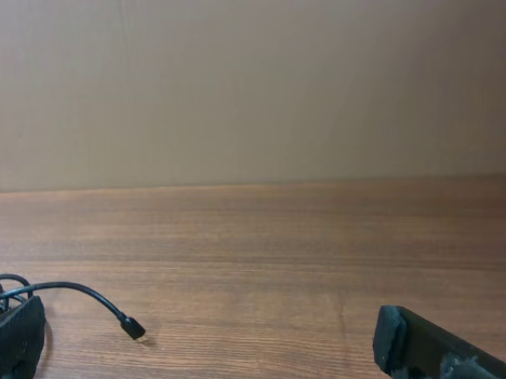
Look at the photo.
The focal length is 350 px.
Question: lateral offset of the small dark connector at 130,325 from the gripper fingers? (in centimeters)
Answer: Estimate: 7.8 cm to the left.

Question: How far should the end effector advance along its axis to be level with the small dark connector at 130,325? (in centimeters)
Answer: Still 16.9 cm.

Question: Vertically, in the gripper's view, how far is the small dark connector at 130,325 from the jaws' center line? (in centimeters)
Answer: 17.2 cm down in the tool frame.

